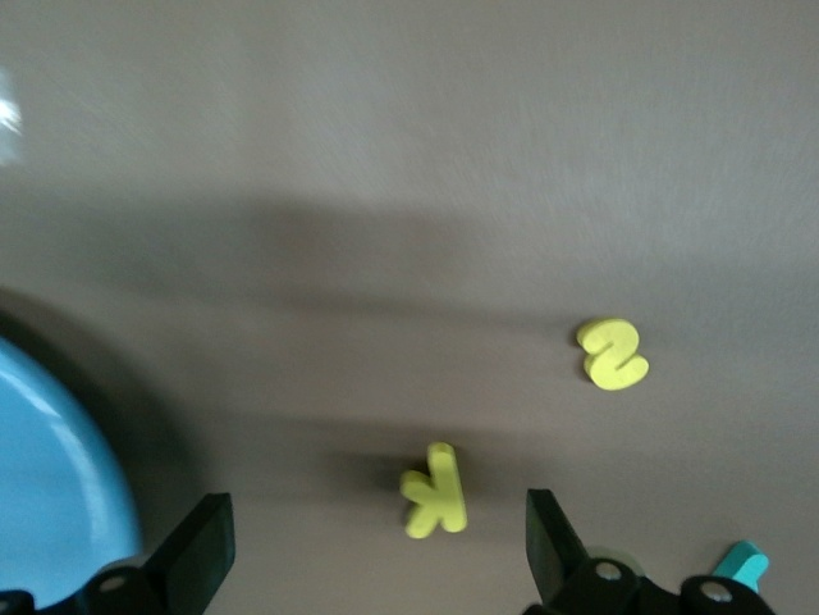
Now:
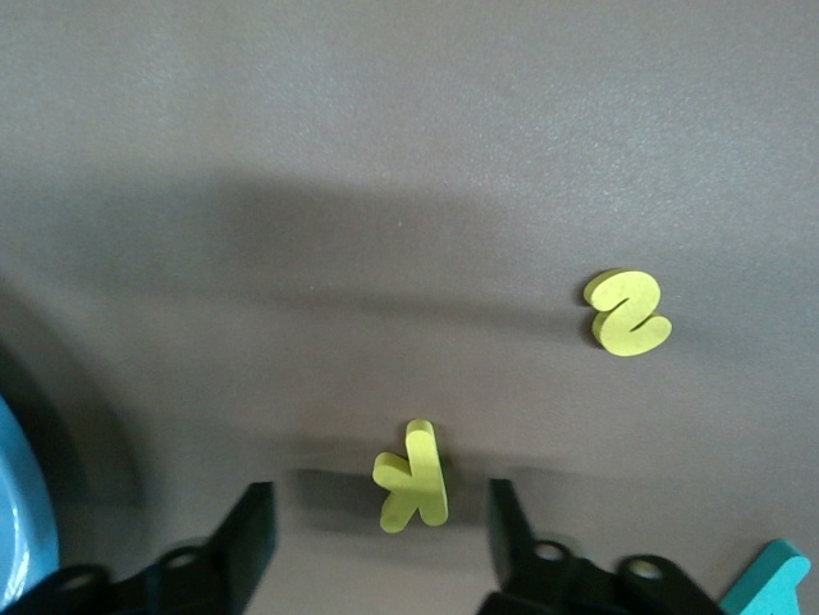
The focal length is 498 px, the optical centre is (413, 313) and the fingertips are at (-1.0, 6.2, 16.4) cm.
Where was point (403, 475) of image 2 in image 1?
[428, 489]
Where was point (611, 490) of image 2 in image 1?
[602, 500]
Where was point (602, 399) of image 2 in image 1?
[592, 424]
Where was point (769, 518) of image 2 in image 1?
[735, 523]
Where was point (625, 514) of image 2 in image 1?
[614, 520]
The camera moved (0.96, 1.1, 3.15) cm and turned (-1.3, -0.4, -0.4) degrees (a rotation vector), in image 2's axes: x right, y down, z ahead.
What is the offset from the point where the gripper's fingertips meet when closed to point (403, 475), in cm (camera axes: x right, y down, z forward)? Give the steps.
In image 1: (428, 489)
Lens distortion: small
Without the rotation = (428, 489) rotated by (1.3, 0.4, 0.4) degrees = (430, 477)
Disparity in x = 430 - 403 = 27 px
Pixels from centre = 430 - 413 = 17 px
Depth = (focal length × move right - pixels from centre × move ahead) / disparity = (498 × 0.96 - 17 × 3.15) / 27 = (478.08 - 53.55) / 27 = 424.53 / 27 = 15.7 cm
Right of the camera = (x - centre x) × depth / focal length = (403 - 413) × 15.7 / 498 = -0.3 cm
Down from the camera = (y - centre y) × depth / focal length = (475 - 313) × 15.7 / 498 = 5.1 cm
From the fingertips = (right, down, depth) - fingertips = (-0.3, 5.1, 15.7) - (-1.0, 6.2, 16.4) = (0.7, -1.1, -0.7) cm
Is that point where the fingertips would close? maybe
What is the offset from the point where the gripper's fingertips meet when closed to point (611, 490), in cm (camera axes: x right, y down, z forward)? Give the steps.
In image 1: (602, 500)
Lens distortion: small
Without the rotation = (602, 500) rotated by (1.3, 0.4, 0.4) degrees = (603, 489)
Disparity in x = 603 - 611 = -8 px, too small to triangulate
Estimated depth ≈ 16.0 cm
Right of the camera = (x - centre x) × depth / focal length = (611 - 413) × 16.0 / 498 = 6.4 cm
Down from the camera = (y - centre y) × depth / focal length = (490 - 313) × 16.0 / 498 = 5.7 cm
From the fingertips = (right, down, depth) - fingertips = (6.4, 5.7, 16.0) - (-1.0, 6.2, 16.4) = (7.4, -0.5, -0.4) cm
Is that point where the fingertips would close? no
